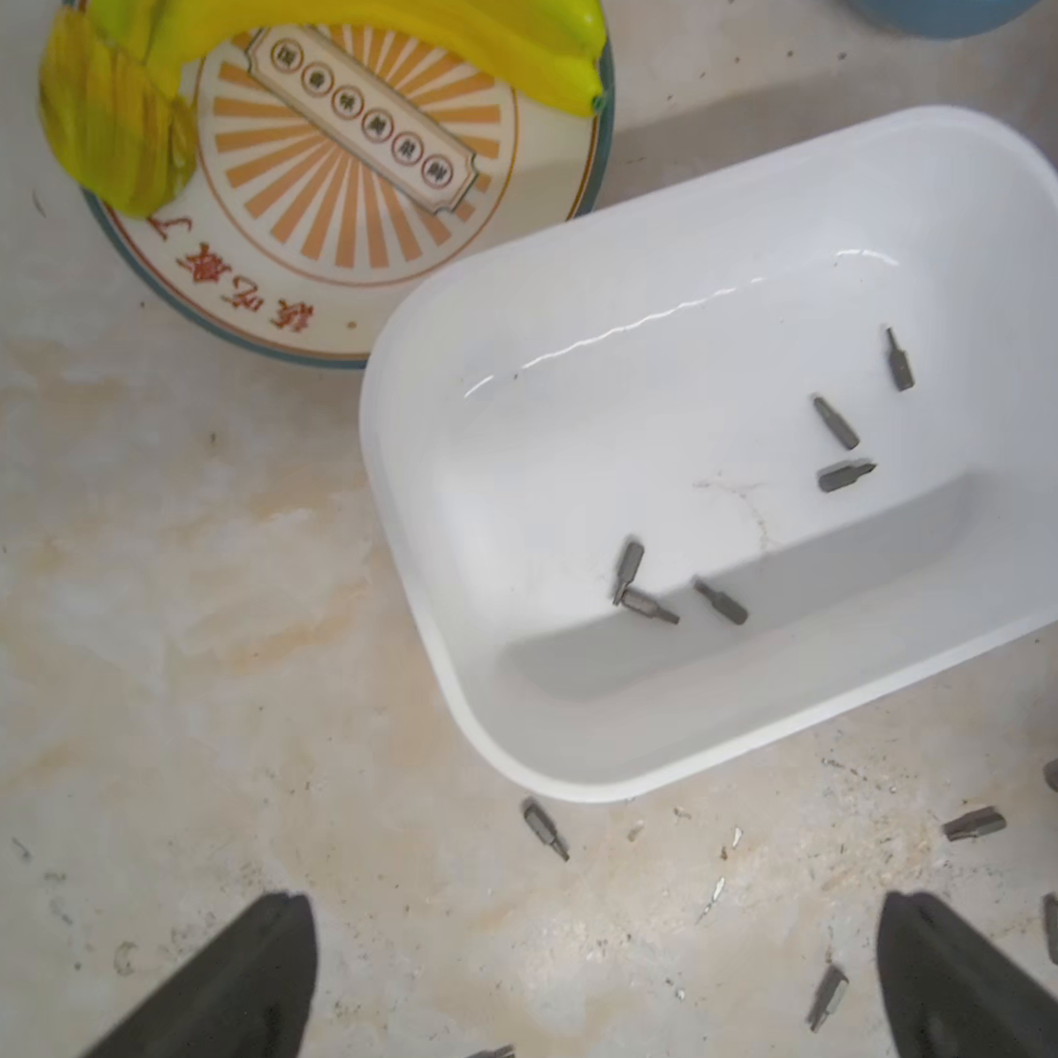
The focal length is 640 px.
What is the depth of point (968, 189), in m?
0.213
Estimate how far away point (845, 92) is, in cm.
27.0
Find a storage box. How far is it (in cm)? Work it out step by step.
Pixel: (760, 735)
Edges: (663, 189), (852, 709)
Span in pixels = √((852 − 663)² + (709 − 189)²) = 553 px
Actual span ≈ 16.2 cm
Distance from the camera = focal length × actual span ÷ span in pixels = 640 × 16.2 ÷ 553 = 18.7 cm
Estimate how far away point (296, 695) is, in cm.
25.1
